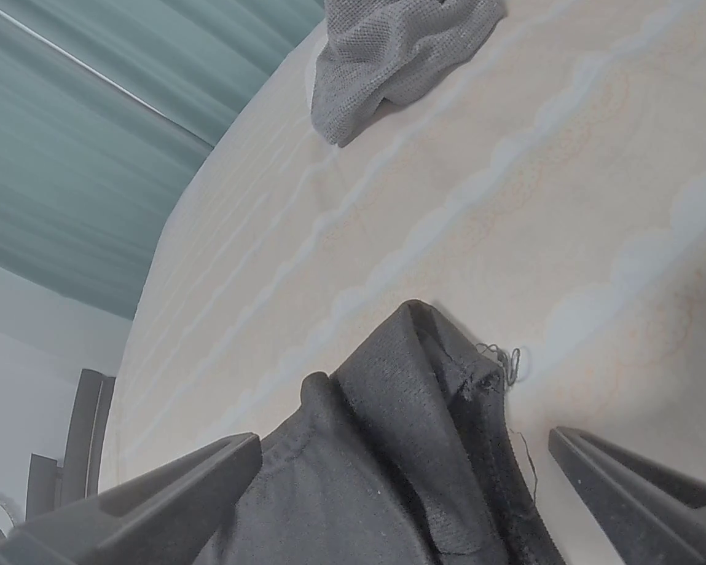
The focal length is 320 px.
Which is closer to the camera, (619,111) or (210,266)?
(619,111)

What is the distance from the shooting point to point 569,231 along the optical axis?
0.318 feet

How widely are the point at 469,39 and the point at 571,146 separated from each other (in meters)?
0.13

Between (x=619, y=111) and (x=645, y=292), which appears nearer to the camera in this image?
(x=645, y=292)

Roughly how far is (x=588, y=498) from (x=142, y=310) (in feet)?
3.28

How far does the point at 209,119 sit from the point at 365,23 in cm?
142.4

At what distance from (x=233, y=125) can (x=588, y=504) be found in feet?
3.98

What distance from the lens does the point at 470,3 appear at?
0.536 ft

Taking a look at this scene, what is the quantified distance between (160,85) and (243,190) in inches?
48.39

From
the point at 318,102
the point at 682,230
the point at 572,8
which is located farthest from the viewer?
the point at 318,102

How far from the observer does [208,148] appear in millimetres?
1415

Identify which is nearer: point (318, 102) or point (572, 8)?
point (572, 8)

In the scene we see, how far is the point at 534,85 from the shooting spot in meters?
0.13

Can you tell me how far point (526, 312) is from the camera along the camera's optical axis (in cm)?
10.0

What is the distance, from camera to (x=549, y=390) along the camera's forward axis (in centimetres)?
8.5

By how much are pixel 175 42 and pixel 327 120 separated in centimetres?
137.3

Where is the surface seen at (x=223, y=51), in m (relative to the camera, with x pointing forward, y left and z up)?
(1.106, 0.560, 0.932)

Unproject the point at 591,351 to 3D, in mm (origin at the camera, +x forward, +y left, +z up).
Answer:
(79, -72, -22)

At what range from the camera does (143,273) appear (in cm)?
194.6

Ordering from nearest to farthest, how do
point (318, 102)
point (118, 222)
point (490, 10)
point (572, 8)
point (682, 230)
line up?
1. point (682, 230)
2. point (572, 8)
3. point (490, 10)
4. point (318, 102)
5. point (118, 222)

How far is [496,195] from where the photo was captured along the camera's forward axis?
4.98 inches

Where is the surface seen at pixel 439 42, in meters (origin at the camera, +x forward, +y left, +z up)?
(0.169, -0.051, 0.154)

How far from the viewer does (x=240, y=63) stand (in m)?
1.15
